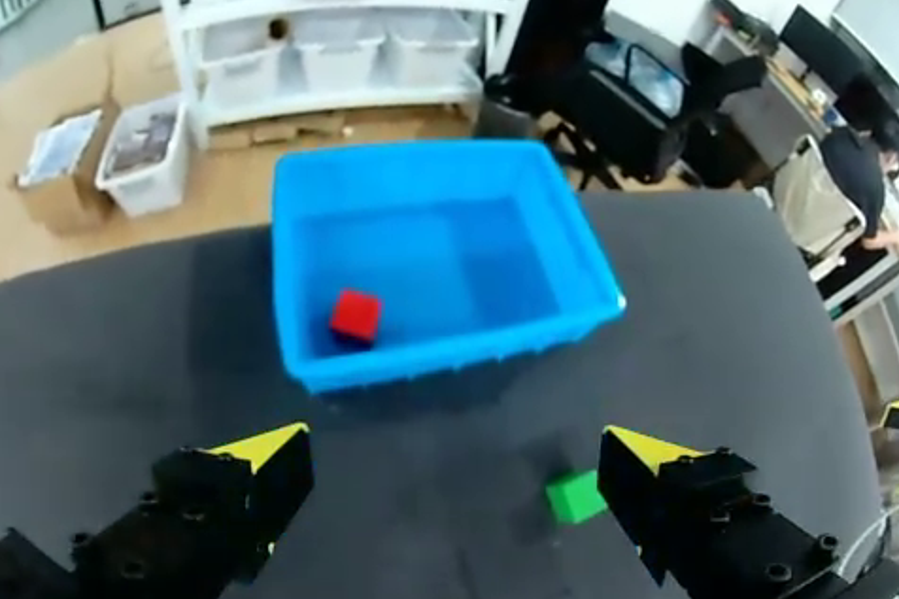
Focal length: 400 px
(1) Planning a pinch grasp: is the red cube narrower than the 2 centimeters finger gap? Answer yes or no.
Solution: No
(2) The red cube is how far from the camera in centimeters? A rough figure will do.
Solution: Roughly 26 centimeters
